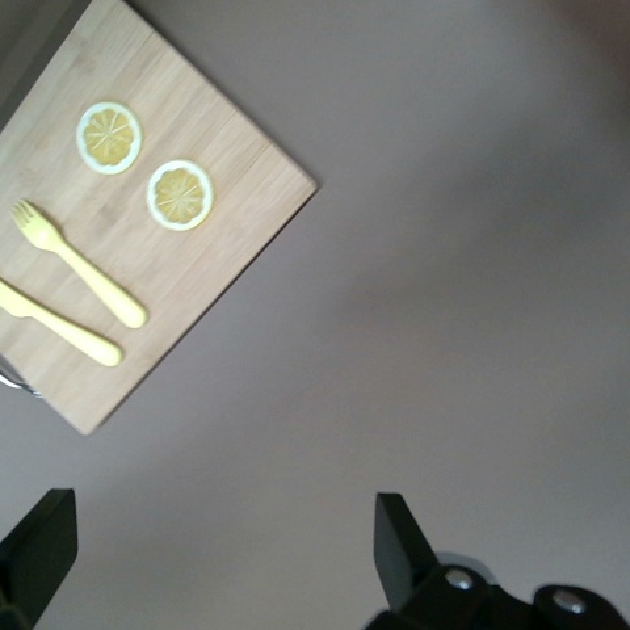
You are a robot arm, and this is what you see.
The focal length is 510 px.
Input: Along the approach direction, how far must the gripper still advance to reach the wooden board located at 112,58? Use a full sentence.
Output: The approach depth from the fingertips to the wooden board located at 112,58 is about 0.292 m.
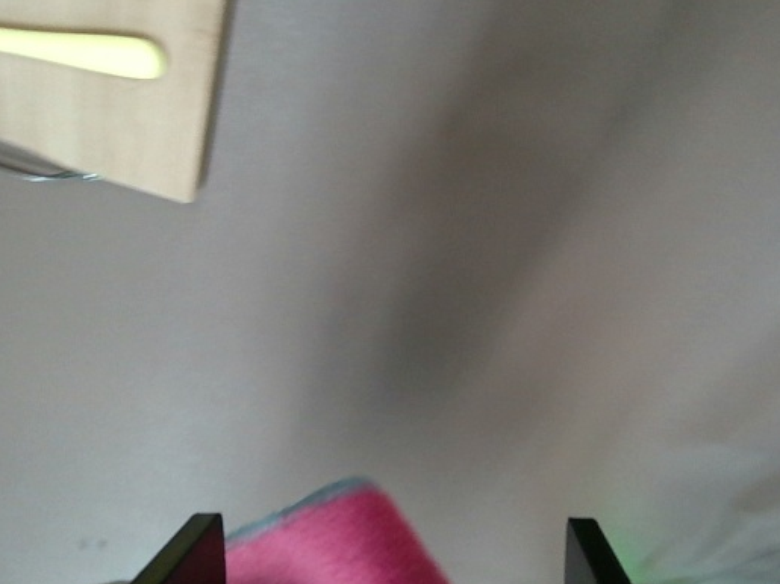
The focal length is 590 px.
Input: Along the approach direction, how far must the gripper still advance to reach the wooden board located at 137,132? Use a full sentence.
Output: The approach depth from the fingertips to the wooden board located at 137,132 is about 0.217 m.
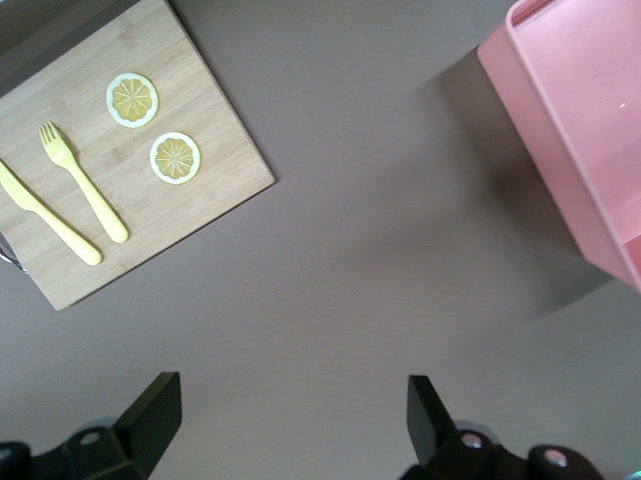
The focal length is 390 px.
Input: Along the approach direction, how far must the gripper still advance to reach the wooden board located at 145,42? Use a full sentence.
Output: The approach depth from the fingertips to the wooden board located at 145,42 is about 0.295 m.
